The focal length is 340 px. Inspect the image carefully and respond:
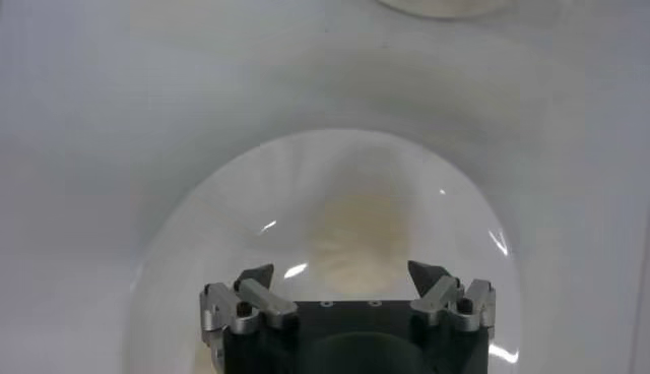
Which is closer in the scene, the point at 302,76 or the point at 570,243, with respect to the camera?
the point at 302,76

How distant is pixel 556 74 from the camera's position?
0.32 m

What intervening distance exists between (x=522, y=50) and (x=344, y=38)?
17.1 centimetres

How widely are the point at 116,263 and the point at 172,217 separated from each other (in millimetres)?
53

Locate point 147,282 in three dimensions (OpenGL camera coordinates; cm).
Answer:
(-12.7, -6.2, -23.4)

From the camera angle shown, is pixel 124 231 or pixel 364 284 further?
pixel 364 284

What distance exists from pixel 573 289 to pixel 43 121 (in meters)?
0.47

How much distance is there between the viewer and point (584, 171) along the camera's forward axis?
326mm

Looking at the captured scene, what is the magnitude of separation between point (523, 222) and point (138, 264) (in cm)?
33.0

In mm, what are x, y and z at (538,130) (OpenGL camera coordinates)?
(199, 59, -313)

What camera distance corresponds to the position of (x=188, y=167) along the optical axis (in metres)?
0.25

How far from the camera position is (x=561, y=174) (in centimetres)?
32.0

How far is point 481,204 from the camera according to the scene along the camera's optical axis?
0.27 metres

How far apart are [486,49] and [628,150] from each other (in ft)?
0.61

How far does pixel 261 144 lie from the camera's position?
0.842ft

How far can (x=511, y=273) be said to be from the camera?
0.939ft

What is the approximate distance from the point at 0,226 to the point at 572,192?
47.1 centimetres

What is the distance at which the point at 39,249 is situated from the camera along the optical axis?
0.23 metres

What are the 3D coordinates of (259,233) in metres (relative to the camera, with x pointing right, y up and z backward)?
(-0.052, -0.030, -0.254)

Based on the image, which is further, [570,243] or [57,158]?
[570,243]

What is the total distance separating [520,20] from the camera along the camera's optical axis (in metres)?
0.31
